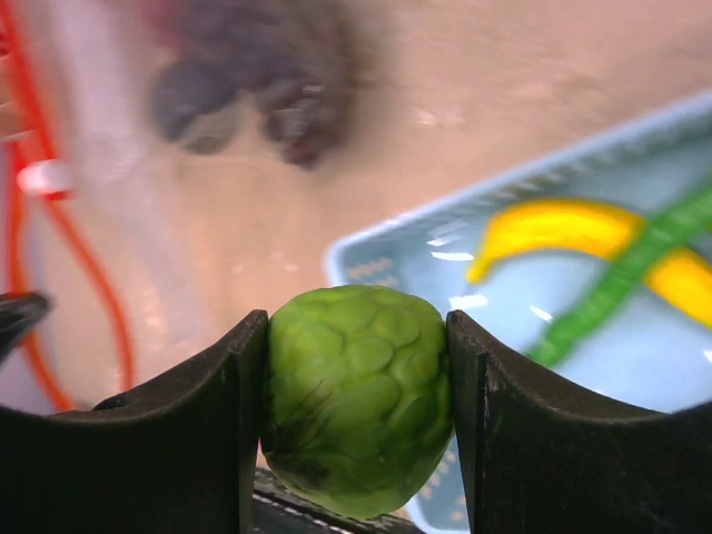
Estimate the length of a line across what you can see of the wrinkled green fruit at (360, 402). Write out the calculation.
Real size ≈ 5.0 cm
Edge pixels: (266, 402), (451, 402)
Size in pixels = 451 − 266 = 185 px
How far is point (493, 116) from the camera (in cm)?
30.9
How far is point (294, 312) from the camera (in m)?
0.126
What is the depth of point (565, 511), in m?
0.063
